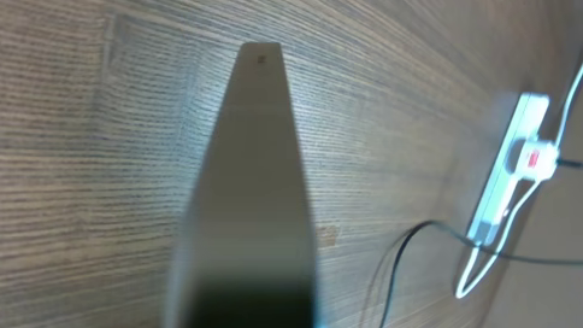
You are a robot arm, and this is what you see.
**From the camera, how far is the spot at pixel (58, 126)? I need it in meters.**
0.127 meters

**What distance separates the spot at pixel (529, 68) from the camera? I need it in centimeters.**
51.2 centimeters

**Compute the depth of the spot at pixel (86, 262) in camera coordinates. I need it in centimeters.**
14.7 centimeters

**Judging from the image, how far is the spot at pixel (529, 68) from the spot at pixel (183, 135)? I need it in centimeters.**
49.6 centimeters

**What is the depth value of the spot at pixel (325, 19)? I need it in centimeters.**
21.2 centimeters

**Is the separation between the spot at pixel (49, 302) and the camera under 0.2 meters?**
Yes

